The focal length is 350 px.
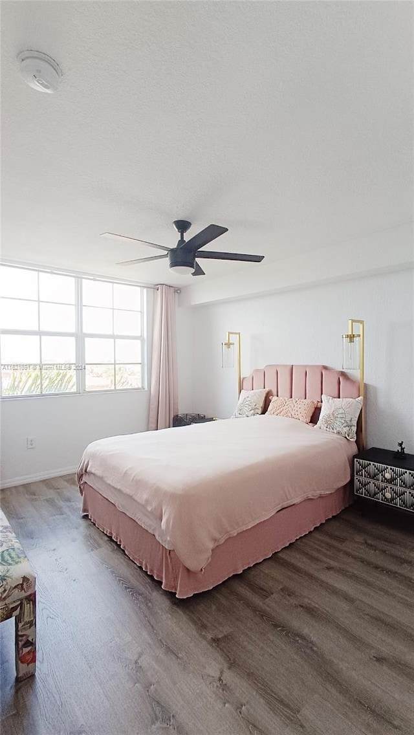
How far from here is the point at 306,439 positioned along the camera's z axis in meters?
3.03

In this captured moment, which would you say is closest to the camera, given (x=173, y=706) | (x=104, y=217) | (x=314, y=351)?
(x=173, y=706)

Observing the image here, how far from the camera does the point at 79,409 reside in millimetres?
4344

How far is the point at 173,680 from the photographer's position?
1.47 metres

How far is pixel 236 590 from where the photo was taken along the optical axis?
2.06 metres

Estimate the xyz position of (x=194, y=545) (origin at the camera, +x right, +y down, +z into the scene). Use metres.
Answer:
(-0.07, 0.98, 1.92)

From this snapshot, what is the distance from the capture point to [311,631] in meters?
1.74

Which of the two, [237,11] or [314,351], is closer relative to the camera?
[237,11]

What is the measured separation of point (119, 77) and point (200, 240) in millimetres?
1157

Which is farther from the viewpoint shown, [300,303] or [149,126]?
[300,303]

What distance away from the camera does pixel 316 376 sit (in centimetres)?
378

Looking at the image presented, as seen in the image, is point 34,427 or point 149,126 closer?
point 149,126

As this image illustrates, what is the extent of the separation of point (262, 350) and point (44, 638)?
3.54 metres

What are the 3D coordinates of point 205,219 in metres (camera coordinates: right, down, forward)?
(-0.01, -1.20, 2.82)

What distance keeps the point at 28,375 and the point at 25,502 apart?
1.40m

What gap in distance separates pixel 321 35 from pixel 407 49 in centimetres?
35

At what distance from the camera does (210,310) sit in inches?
208

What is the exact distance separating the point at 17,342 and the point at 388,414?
3.99 m

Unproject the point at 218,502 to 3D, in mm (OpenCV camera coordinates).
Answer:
(67, 803, 2068)

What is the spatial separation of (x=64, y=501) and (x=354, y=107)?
3.70 m

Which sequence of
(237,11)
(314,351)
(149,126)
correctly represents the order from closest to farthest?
(237,11), (149,126), (314,351)

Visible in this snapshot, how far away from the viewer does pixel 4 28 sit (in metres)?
1.19

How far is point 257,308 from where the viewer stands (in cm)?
457
